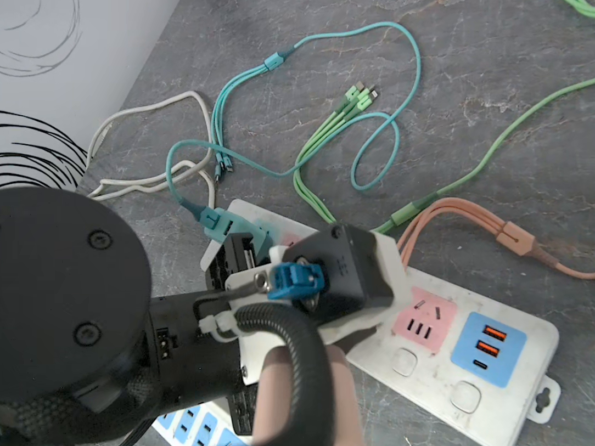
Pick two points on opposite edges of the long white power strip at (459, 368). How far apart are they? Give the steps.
Physical size ≈ 7.8 cm
Endpoints: (431, 413), (501, 303)
Apparent size = √((501 - 431)² + (413 - 303)²) = 130 px
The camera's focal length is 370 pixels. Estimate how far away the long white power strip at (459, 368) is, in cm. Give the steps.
Depth = focal length · physical size / apparent size = 370 · 7.8 / 130 = 22.2 cm
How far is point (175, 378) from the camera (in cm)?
17.0
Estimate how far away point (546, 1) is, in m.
0.32
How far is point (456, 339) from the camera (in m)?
0.24
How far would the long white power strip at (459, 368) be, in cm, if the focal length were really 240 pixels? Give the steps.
Depth = focal length · physical size / apparent size = 240 · 7.8 / 130 = 14.4 cm
